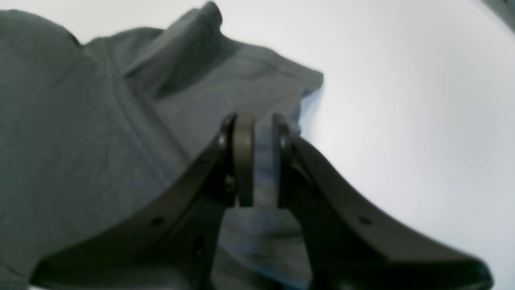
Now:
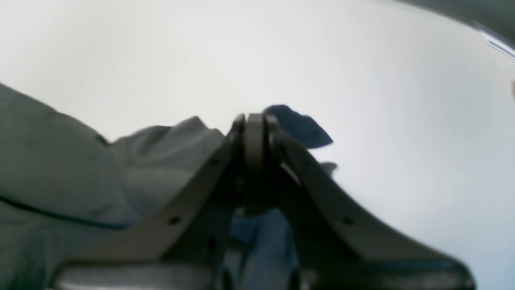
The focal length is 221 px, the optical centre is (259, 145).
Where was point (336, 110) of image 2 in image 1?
[396, 173]
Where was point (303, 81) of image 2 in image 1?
[362, 117]
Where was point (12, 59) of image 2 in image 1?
out of view
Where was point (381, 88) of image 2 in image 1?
[464, 146]
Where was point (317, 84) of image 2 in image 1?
[380, 124]
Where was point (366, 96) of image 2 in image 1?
[442, 157]
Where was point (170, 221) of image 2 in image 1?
on the gripper
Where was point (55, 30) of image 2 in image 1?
out of view
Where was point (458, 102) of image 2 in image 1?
out of view
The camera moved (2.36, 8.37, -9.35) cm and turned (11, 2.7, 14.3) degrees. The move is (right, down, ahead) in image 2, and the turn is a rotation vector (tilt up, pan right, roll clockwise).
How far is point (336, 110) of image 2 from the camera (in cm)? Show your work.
Same point in image 1: (396, 173)
Lens distortion: small
Without the rotation = (396, 173) rotated by (-11, -2.7, -14.3) degrees = (394, 182)
Disparity in y = 182 - 110 = 72 px
Pixels from centre = 182 - 145 = 37 px
Depth = (focal length * move down - pixels from centre * move ahead) / disparity = (221 * 8.37 - 37 * (-9.35)) / 72 = (1849.77 - (-345.95)) / 72 = 2195.72 / 72 = 30.5 cm
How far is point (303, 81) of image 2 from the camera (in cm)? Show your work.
Same point in image 1: (362, 117)
Lens distortion: small
Without the rotation = (362, 117) rotated by (-11, -2.7, -14.3) degrees = (344, 137)
Disparity in y = 137 - 81 = 56 px
Pixels from centre = 137 - 145 = -8 px
Depth = (focal length * move down - pixels from centre * move ahead) / disparity = (221 * 8.37 - (-8) * (-9.35)) / 56 = (1849.77 - 74.8) / 56 = 1774.97 / 56 = 31.7 cm
